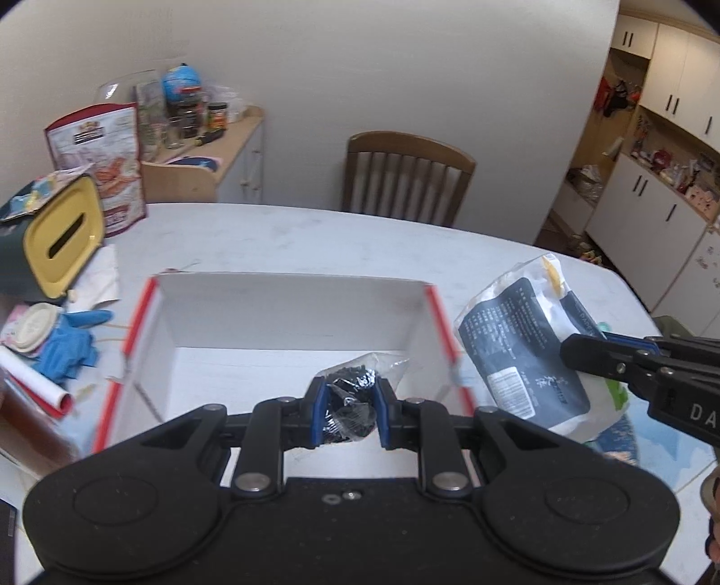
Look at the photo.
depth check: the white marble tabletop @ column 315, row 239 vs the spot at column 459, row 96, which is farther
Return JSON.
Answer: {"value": "spot at column 459, row 96"}
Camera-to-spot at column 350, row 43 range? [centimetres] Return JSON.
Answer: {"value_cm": 82.8}
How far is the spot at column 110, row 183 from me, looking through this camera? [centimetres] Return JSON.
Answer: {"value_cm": 41.2}
